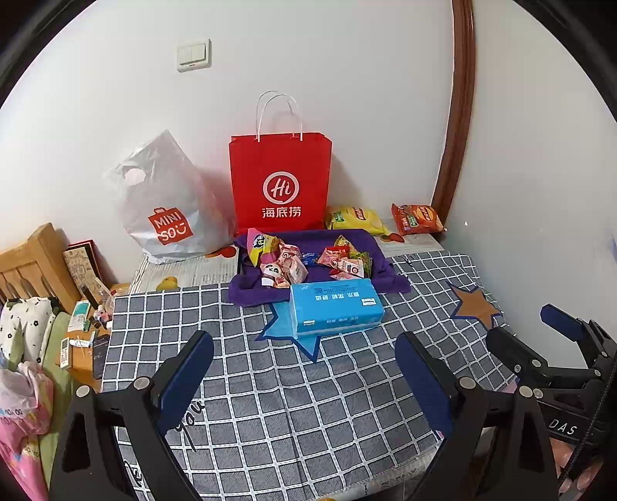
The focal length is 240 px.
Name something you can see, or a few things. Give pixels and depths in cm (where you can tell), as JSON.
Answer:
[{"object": "blue tissue pack", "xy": [335, 307], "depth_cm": 39.0}, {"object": "grey Miniso plastic bag", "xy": [166, 208], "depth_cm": 44.1}, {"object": "cluttered side table", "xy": [83, 338]}, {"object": "yellow chip bag", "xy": [357, 219], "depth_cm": 65.9}, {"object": "orange chip bag", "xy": [415, 219], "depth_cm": 69.6}, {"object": "purple tray", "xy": [378, 256], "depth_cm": 54.8}]

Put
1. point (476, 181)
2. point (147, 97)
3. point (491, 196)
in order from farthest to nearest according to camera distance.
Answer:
point (476, 181) > point (491, 196) > point (147, 97)

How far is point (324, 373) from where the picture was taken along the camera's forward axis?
35.3cm

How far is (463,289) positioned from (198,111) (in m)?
0.808

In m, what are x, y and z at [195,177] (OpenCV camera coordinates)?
(-0.238, -0.200, 0.459)

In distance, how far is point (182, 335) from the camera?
0.386m

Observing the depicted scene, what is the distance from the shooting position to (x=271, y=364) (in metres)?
0.359

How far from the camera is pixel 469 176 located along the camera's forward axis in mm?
603

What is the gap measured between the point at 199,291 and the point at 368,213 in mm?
516

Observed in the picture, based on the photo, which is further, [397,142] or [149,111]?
[397,142]

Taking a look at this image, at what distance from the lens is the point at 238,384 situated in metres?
0.326

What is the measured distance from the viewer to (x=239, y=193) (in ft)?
1.708

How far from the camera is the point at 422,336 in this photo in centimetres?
40.8

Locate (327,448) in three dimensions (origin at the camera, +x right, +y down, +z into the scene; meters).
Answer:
(0.033, 0.252, 0.259)

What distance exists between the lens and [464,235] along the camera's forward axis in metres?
0.675

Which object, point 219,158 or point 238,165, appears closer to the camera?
point 238,165

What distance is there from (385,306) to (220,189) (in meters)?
0.516

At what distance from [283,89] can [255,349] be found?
59.3 centimetres
